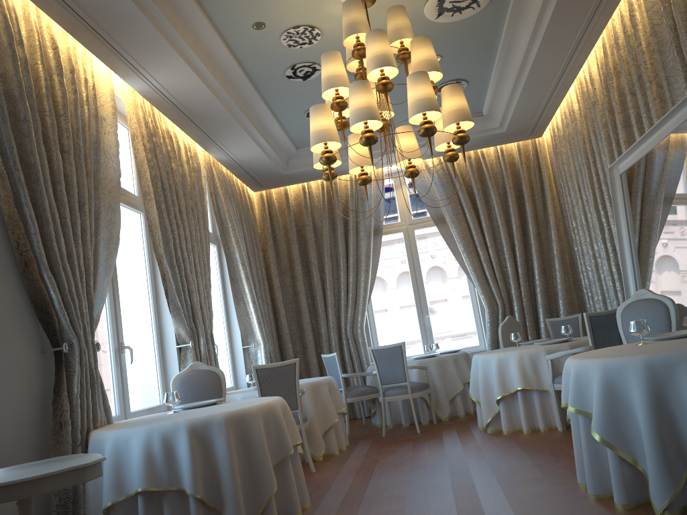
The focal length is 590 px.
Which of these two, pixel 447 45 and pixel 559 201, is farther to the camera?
pixel 559 201

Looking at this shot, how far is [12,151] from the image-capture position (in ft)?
13.3

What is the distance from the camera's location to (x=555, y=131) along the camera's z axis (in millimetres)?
9332

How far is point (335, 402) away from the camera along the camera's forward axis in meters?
6.89

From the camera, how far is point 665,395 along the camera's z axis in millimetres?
3195

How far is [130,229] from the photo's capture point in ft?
22.3

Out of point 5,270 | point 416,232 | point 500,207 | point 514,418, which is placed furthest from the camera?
point 416,232

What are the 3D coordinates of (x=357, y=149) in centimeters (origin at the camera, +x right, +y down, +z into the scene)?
(13, -102, 563)

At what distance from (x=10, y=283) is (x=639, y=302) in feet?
15.6

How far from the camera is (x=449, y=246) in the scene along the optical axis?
32.7ft

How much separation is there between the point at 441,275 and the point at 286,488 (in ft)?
42.0

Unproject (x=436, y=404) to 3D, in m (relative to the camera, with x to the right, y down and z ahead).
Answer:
(1.24, 1.96, 7.95)

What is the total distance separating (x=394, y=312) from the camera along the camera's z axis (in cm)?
1663

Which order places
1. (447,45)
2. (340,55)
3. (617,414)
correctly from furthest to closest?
(447,45), (340,55), (617,414)

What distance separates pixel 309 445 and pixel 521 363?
2.42m

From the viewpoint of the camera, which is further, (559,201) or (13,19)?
(559,201)

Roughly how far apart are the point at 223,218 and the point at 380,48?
456 centimetres

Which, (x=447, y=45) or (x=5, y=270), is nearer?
(x=5, y=270)

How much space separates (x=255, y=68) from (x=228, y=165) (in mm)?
2485

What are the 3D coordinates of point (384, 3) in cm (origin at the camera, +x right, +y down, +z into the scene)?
(40, -245, 573)

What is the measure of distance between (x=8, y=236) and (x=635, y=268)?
576cm

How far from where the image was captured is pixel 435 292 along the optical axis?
1656 cm

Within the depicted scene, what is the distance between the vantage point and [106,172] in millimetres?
5521
